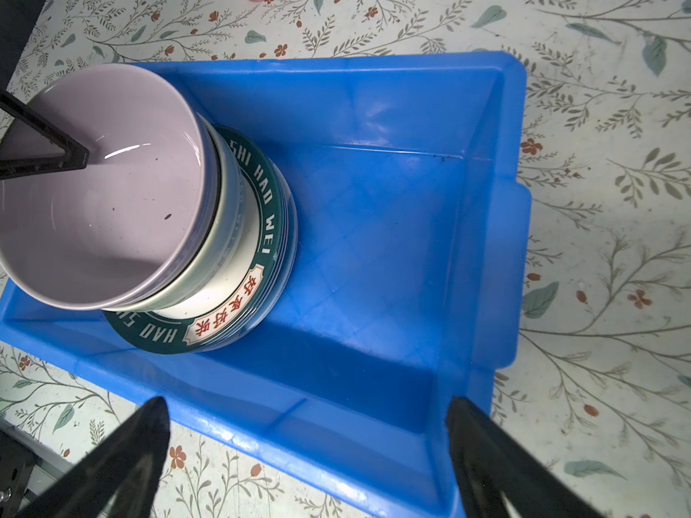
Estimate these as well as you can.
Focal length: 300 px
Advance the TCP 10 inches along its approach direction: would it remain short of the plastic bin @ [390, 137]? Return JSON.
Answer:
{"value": false}
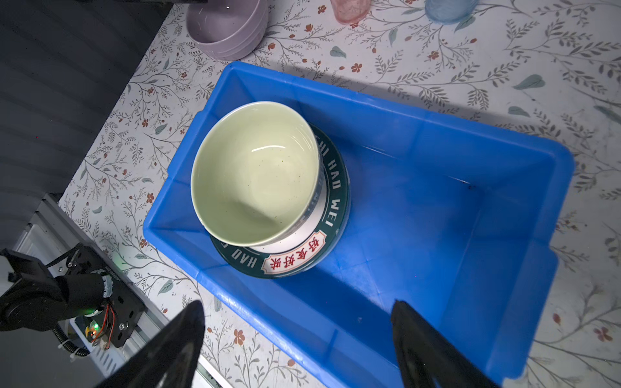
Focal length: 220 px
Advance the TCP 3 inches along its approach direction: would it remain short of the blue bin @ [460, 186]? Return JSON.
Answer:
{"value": true}
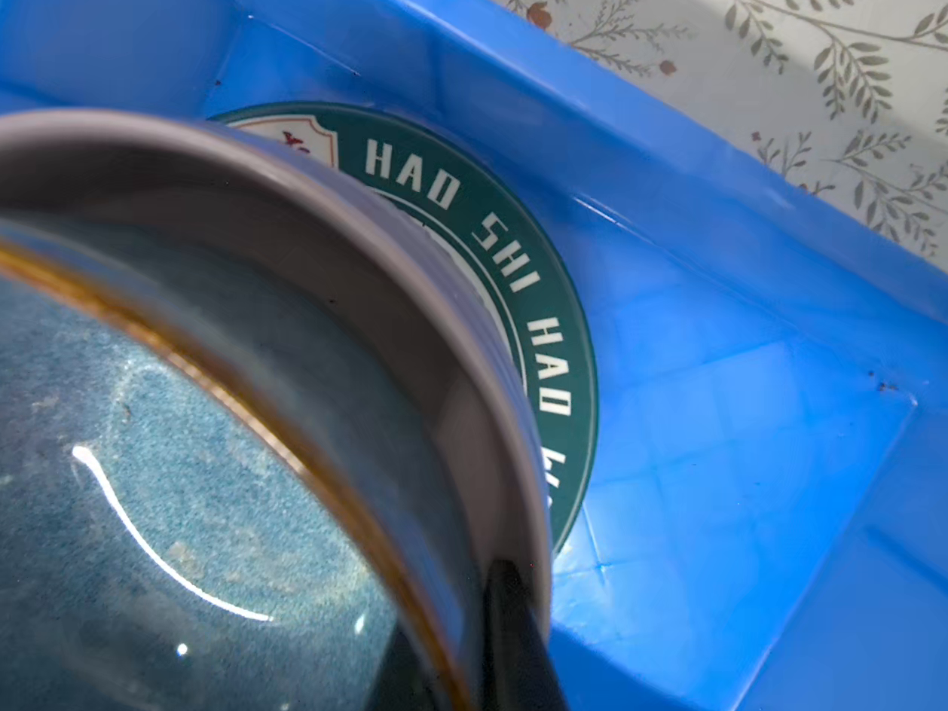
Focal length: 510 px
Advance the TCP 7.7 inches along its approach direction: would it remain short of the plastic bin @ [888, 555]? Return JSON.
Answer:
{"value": false}
